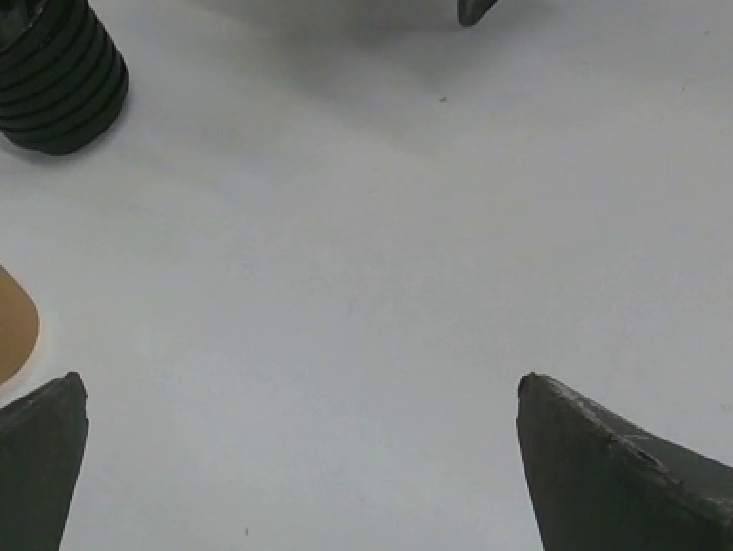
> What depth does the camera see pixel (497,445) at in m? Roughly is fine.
approx. 0.33 m
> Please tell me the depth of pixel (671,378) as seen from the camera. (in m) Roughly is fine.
approx. 0.34 m
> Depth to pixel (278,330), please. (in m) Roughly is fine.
approx. 0.38 m
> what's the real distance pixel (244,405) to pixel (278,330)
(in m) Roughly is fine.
approx. 0.04 m
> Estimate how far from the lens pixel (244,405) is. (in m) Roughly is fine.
approx. 0.36 m
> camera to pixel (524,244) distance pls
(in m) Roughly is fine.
approx. 0.38 m
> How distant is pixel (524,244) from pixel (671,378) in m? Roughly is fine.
approx. 0.09 m
